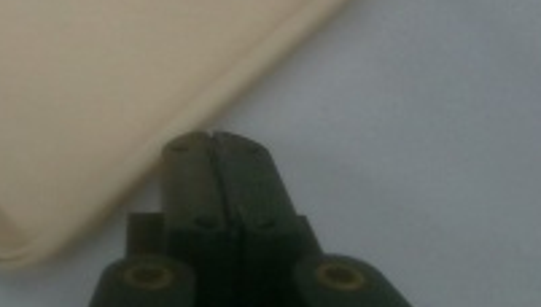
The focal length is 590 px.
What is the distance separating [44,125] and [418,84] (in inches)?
2.82

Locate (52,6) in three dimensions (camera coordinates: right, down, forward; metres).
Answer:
(-0.043, -0.029, 0.109)

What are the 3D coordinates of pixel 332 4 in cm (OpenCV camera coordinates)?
(1.1, -2.9, 11.5)

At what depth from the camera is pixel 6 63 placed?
107mm

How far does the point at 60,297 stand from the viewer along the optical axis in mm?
106

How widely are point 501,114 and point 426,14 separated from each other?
2.3 centimetres

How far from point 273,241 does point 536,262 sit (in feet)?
0.204

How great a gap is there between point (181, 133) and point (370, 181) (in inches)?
1.42

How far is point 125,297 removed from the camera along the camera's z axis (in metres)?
0.065

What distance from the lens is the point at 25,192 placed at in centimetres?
10.6

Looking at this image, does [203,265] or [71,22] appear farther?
[71,22]

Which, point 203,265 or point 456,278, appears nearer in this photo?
point 203,265

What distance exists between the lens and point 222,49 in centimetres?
11.3

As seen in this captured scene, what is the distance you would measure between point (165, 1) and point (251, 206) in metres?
0.052

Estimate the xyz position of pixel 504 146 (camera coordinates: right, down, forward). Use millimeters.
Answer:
(42, -1, 118)

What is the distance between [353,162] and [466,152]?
0.82 inches

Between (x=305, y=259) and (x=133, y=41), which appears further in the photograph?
(x=133, y=41)

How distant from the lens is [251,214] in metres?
0.079

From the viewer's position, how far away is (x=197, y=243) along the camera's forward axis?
7.5 centimetres

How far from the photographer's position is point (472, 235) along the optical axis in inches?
4.55

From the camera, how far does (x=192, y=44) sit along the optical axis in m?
0.112
